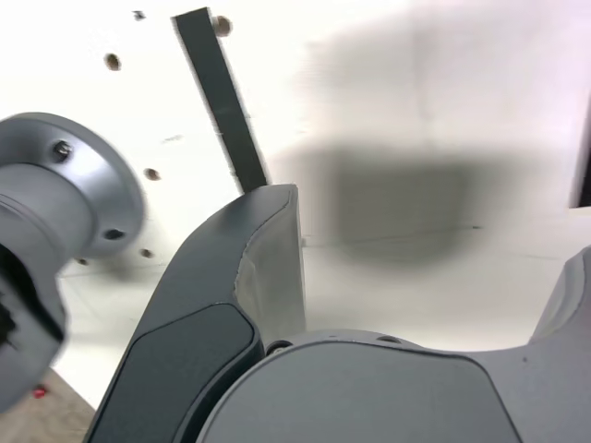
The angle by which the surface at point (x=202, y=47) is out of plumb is 90 deg.
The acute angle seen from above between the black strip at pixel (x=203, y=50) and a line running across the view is 75 deg.
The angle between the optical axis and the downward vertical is 36 deg.
